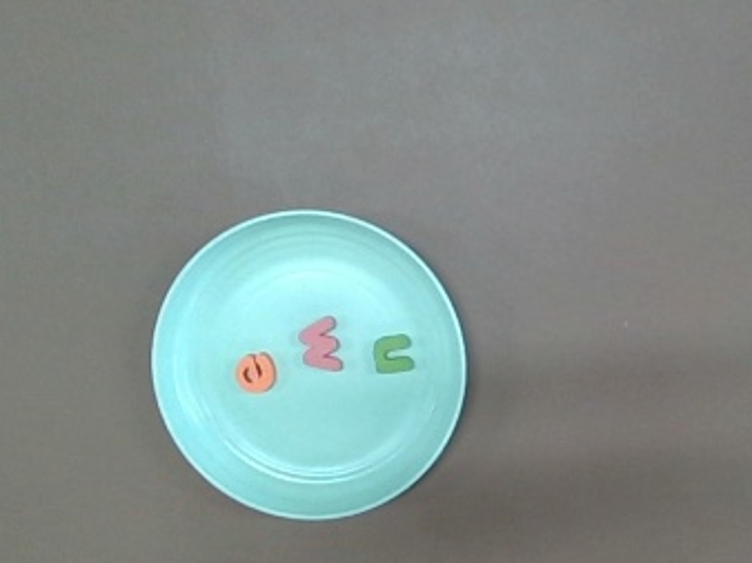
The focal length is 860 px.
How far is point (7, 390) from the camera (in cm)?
57.3
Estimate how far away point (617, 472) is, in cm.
57.1
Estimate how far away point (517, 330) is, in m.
0.560
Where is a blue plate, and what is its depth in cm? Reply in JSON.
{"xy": [308, 343], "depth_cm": 55.8}
